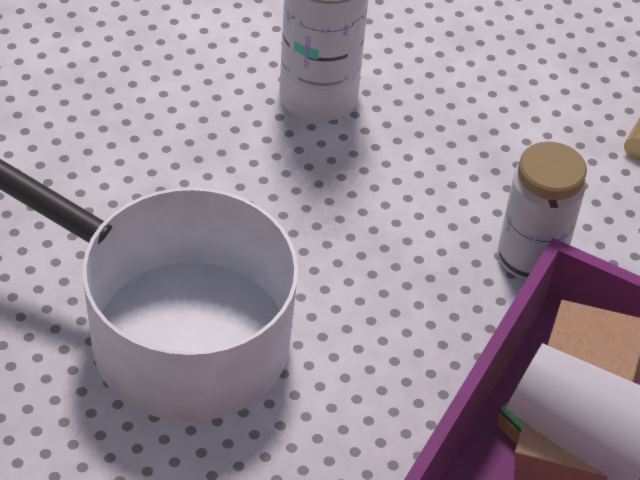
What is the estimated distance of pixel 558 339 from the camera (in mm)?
1247

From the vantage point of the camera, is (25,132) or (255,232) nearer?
(255,232)

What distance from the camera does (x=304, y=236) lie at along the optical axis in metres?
1.423

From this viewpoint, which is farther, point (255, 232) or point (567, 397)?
point (255, 232)

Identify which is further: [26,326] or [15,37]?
[15,37]

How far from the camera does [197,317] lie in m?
1.353

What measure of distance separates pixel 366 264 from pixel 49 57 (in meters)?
0.388

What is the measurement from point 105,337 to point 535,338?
1.203ft

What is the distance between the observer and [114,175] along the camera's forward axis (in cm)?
145.7

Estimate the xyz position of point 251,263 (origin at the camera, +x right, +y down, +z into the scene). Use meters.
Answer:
(-0.058, 0.020, 1.368)

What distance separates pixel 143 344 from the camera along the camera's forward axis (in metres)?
1.220

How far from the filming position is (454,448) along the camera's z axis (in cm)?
126.7

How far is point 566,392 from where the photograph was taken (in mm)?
1172

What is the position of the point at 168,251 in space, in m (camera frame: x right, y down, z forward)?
(-0.130, 0.010, 1.375)

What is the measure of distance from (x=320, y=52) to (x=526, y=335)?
0.317 metres

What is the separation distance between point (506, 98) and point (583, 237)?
182mm

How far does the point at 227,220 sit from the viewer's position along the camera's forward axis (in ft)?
4.412
